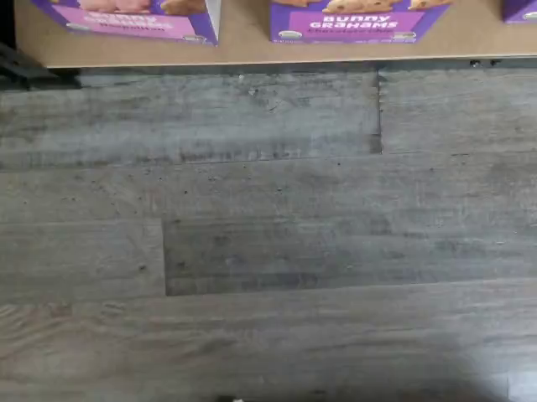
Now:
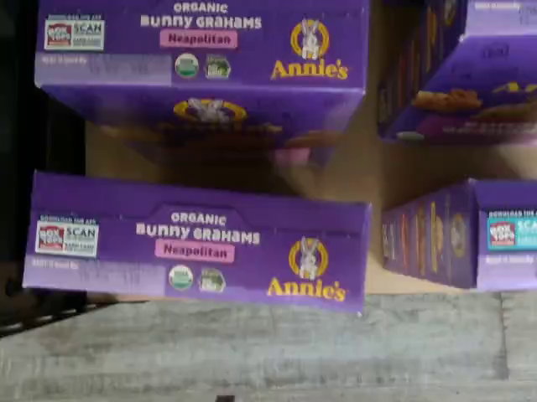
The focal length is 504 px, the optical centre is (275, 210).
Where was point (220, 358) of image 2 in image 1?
[141, 138]
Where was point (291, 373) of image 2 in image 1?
[202, 150]
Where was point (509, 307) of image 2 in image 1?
[385, 94]
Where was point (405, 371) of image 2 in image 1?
[297, 147]
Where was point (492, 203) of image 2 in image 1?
out of view
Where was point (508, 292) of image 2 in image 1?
[384, 81]
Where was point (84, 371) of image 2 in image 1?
[23, 149]
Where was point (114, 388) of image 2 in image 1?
[50, 163]
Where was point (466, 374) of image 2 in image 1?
[347, 149]
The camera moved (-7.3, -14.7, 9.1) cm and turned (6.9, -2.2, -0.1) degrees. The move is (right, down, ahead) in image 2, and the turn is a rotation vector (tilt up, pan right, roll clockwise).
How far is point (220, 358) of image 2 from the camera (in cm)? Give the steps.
In image 1: (141, 138)
Lens distortion: small
Without the rotation = (141, 138) rotated by (-6.9, 2.2, 0.1) degrees = (163, 199)
Shift in y = 199 − 358 = -159 px
Pixels from centre = 199 − 210 = -11 px
Depth = (focal length × move down − pixels from centre × move ahead) ÷ shift = (504 × (-14.7) − (-11) × 9.1) ÷ (-159) = (-7408.8 − (-100.1)) ÷ (-159) = -7308.7 ÷ (-159) = 46.0 cm
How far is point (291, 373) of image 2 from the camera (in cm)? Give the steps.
In image 1: (202, 150)
Lens distortion: small
Without the rotation = (202, 150) rotated by (-6.9, 2.2, 0.1) degrees = (222, 211)
Shift in y = 211 − 373 = -162 px
Pixels from centre = 211 − 210 = 1 px
Depth = (focal length × move down − pixels from centre × move ahead) ÷ shift = (504 × (-14.7) − 1 × 9.1) ÷ (-162) = (-7408.8 − 9.1) ÷ (-162) = -7417.9 ÷ (-162) = 45.8 cm
